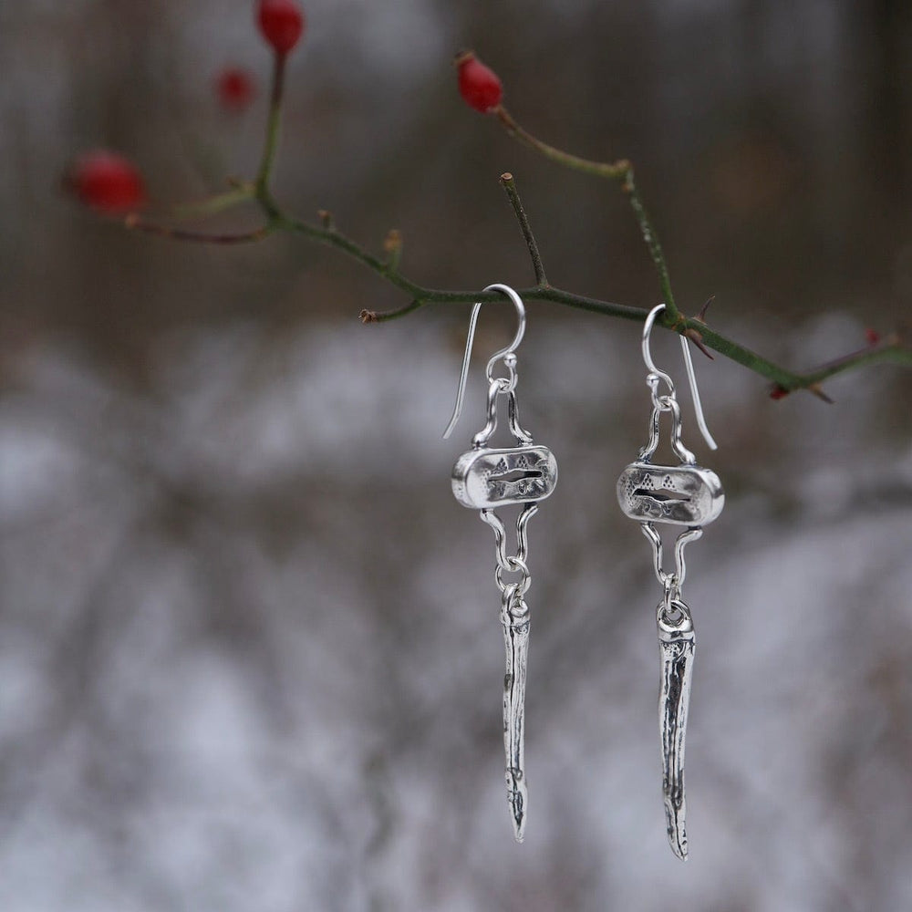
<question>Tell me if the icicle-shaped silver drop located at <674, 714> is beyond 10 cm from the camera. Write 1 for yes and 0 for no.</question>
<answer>1</answer>
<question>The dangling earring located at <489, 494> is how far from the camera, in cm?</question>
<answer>Looks like 20.2 cm.</answer>
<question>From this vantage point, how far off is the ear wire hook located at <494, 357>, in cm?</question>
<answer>21.1 cm from the camera.</answer>
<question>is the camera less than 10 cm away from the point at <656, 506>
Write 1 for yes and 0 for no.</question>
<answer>0</answer>
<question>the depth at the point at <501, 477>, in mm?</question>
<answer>It's roughly 204 mm from the lens.</answer>
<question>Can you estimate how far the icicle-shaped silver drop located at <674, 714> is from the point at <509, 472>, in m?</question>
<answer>0.040 m</answer>
